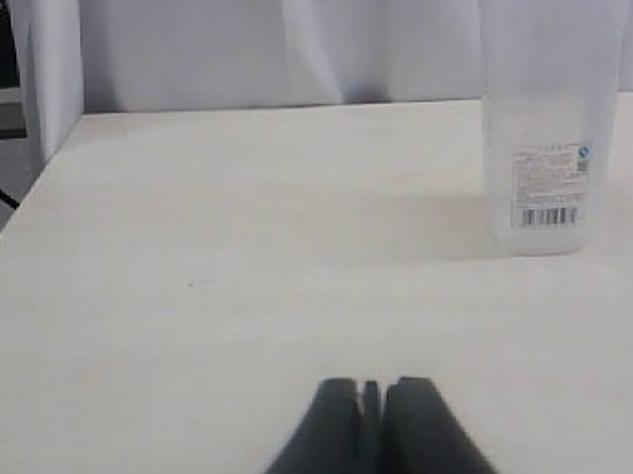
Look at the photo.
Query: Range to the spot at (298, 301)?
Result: 47.6 cm, roughly.
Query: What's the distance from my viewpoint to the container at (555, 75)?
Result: That's 43.3 cm.
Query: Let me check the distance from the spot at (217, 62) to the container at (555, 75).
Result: I get 31.0 cm.
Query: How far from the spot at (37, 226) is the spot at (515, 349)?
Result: approx 30.7 cm
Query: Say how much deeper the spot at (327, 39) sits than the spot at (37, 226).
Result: Approximately 9.5 cm.
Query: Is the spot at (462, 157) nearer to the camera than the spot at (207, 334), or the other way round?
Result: The spot at (207, 334), I think.
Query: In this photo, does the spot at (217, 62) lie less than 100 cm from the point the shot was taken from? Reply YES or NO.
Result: YES
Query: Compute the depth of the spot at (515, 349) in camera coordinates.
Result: 42.5 cm.
